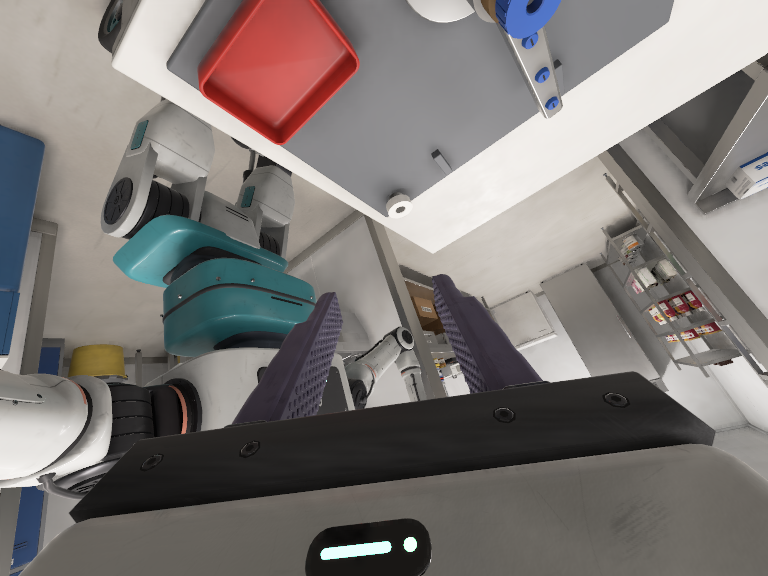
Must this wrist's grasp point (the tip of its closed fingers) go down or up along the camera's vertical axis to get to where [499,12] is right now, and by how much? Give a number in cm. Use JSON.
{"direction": "up", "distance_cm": 18.9}

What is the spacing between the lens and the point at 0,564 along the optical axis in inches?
35.34

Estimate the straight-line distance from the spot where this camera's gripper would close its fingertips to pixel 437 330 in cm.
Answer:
330.7

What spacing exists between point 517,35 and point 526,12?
0.012 m

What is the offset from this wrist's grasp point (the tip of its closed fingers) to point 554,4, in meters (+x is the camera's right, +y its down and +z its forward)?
(0.108, -0.191, -0.012)

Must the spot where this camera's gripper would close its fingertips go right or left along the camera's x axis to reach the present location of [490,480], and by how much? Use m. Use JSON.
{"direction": "right", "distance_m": 0.017}

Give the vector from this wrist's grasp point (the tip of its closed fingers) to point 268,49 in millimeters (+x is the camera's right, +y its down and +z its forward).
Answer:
(-104, -220, 62)

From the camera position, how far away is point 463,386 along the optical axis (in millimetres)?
4221

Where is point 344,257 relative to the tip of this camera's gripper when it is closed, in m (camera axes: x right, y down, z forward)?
(-0.255, -0.204, 1.746)

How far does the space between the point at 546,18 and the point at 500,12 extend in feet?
0.107

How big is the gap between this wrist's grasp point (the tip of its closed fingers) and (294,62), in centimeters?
24.9

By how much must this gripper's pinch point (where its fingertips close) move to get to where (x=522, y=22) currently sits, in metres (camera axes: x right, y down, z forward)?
(0.090, -0.183, -0.008)

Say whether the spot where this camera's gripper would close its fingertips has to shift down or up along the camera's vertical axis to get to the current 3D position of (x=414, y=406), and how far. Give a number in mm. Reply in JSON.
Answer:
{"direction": "down", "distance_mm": 21}

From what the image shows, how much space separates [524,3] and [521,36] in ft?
0.066

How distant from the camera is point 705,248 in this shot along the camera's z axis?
101.1 cm

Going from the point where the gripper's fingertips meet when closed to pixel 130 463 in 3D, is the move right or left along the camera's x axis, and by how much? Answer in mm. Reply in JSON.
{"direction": "left", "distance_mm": 62}

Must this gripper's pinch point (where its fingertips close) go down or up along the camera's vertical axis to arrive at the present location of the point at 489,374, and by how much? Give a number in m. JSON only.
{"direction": "down", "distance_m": 0.020}

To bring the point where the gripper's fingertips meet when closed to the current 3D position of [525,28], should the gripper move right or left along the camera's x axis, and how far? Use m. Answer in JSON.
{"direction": "right", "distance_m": 0.093}

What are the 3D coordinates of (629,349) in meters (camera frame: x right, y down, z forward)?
(3.408, 0.854, 4.222)

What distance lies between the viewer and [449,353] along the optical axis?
2621 millimetres
